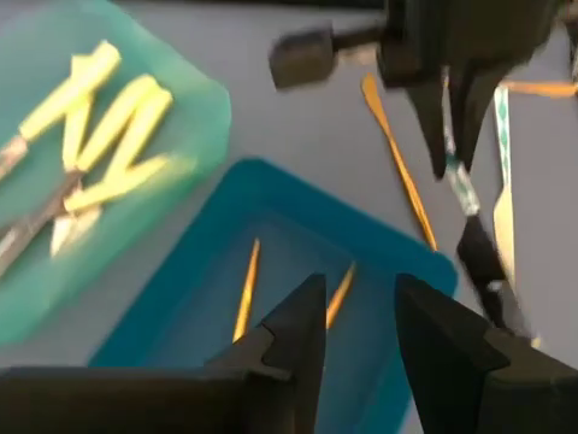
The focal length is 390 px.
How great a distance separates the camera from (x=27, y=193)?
34.1 centimetres

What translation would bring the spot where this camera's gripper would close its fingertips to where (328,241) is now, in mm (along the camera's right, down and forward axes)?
(15, 1, 225)

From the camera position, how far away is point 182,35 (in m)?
0.42

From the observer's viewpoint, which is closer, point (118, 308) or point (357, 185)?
point (118, 308)

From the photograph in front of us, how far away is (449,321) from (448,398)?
0.55 inches

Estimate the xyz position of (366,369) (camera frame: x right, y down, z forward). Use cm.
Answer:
(6.1, 11.8, 29.6)

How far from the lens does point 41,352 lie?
11.63 inches

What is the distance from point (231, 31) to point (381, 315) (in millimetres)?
329

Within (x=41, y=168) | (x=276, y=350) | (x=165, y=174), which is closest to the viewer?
(x=276, y=350)

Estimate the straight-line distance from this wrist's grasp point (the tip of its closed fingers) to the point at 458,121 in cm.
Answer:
15.3

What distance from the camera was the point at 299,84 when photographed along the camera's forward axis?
0.662 feet

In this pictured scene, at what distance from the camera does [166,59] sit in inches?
13.47

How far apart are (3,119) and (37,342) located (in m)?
0.20

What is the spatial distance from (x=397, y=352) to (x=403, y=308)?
23.3 centimetres

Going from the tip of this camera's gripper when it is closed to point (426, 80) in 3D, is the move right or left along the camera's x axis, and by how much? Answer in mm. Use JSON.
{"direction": "right", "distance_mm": 53}

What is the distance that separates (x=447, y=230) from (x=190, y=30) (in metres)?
0.33

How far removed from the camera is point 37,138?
35.9 cm

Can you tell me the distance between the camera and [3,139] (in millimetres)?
355

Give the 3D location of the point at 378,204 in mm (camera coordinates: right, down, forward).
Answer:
(83, -12, 354)

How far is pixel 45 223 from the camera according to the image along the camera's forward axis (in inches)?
13.05

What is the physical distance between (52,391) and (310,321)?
0.150 feet

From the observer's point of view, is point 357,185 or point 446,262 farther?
point 357,185

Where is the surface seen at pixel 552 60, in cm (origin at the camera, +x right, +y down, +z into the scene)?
(31.2, -18.5, 43.4)

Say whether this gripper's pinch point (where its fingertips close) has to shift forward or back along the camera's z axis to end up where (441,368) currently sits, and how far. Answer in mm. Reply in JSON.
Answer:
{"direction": "back", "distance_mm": 37}

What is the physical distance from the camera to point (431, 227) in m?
0.35

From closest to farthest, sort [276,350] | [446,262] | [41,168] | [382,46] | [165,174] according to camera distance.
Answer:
1. [276,350]
2. [382,46]
3. [446,262]
4. [165,174]
5. [41,168]
